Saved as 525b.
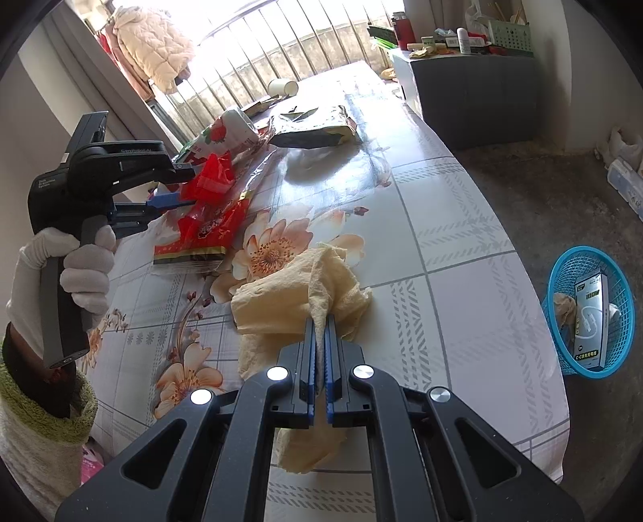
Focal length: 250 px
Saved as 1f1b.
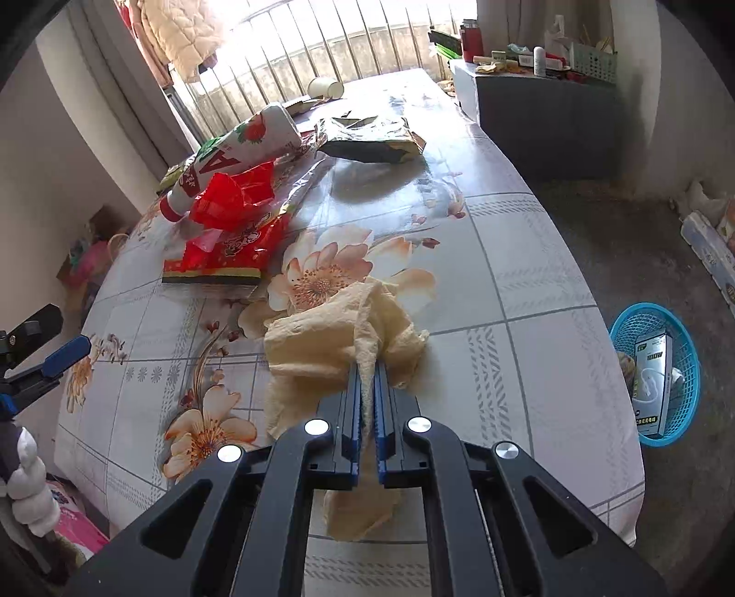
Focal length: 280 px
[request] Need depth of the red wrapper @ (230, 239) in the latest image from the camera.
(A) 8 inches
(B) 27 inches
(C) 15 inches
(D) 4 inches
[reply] (A) 8 inches
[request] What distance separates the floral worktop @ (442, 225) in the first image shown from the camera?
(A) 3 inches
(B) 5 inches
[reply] (B) 5 inches
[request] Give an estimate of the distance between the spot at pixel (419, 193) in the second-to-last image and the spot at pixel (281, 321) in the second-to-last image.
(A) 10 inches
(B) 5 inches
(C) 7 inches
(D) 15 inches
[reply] (B) 5 inches
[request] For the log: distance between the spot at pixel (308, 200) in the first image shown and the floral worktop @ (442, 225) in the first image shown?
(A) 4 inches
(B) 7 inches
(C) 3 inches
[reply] (A) 4 inches
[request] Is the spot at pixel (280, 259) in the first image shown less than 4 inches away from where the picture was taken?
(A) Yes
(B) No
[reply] (B) No
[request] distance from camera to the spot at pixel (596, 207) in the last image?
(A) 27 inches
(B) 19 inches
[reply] (A) 27 inches
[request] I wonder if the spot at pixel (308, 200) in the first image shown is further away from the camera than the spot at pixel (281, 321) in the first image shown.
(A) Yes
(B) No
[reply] (A) Yes
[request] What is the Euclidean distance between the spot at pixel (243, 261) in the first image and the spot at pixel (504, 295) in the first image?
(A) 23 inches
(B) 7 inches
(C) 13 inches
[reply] (B) 7 inches
